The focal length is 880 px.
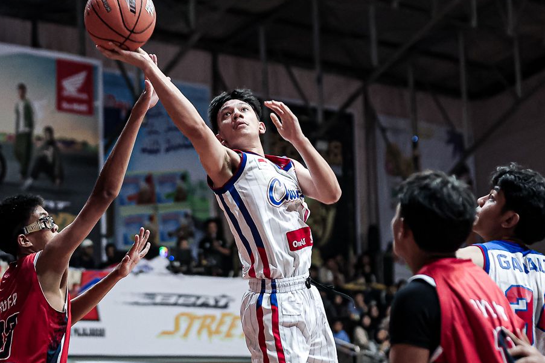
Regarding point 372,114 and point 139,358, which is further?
point 372,114

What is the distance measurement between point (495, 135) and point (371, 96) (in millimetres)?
4318

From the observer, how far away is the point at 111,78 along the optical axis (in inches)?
802

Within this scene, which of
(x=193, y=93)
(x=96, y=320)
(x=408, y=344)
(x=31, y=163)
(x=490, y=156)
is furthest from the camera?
(x=490, y=156)

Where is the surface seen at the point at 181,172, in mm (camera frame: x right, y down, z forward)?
(-2136, -219, 20689)

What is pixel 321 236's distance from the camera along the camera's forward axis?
23.3 m

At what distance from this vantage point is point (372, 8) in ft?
72.1

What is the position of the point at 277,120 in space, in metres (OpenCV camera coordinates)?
(0.03, -0.35, 5.14)

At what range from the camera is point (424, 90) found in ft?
89.2

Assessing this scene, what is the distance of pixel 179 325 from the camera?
15045mm

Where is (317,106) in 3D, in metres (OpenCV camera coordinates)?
(1.21, -2.05, 24.30)

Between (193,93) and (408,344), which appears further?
(193,93)

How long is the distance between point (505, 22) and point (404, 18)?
2.59m

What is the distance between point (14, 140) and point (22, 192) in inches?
42.6

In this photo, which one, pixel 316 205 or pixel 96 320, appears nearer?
pixel 96 320

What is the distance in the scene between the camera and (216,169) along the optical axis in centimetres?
459

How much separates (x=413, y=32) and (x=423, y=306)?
22.8 meters

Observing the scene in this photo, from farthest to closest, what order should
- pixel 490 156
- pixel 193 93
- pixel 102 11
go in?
pixel 490 156
pixel 193 93
pixel 102 11

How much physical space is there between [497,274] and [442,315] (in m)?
1.09

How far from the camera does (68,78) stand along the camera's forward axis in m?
19.0

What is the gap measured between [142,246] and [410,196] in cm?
243

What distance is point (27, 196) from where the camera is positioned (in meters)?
4.34

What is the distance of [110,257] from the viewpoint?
1702cm
